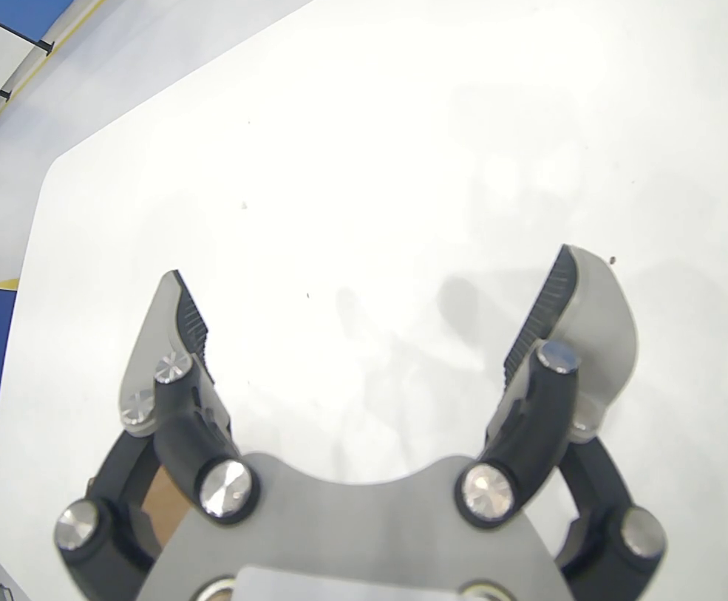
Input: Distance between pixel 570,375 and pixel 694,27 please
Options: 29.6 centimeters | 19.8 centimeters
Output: 19.8 centimeters
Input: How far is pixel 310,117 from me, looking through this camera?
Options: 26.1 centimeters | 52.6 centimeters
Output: 26.1 centimeters
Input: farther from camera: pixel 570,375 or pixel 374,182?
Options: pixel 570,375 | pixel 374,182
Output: pixel 374,182
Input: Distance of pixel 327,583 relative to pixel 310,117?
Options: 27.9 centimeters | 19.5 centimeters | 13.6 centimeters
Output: 27.9 centimeters
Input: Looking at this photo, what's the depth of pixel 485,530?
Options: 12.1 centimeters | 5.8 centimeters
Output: 5.8 centimeters
